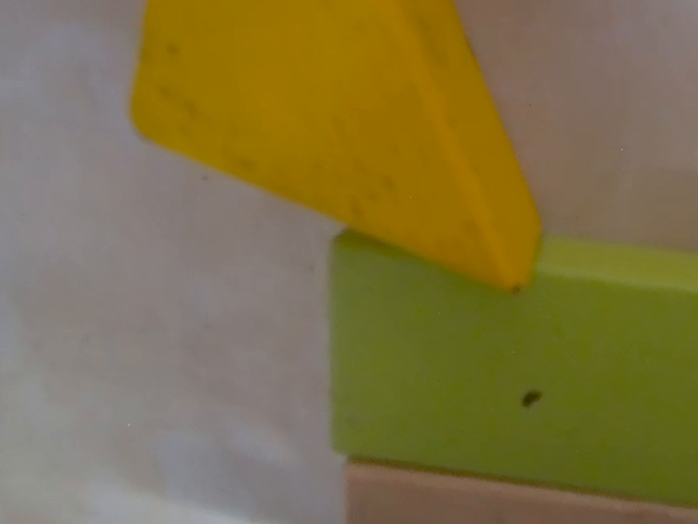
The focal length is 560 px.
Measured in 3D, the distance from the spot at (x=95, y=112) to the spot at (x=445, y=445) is 7 cm.
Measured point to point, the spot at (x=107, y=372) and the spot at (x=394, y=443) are 6 cm apart.
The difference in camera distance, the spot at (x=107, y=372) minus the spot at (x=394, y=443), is 3 cm.
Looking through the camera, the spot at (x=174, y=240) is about 10 cm away.
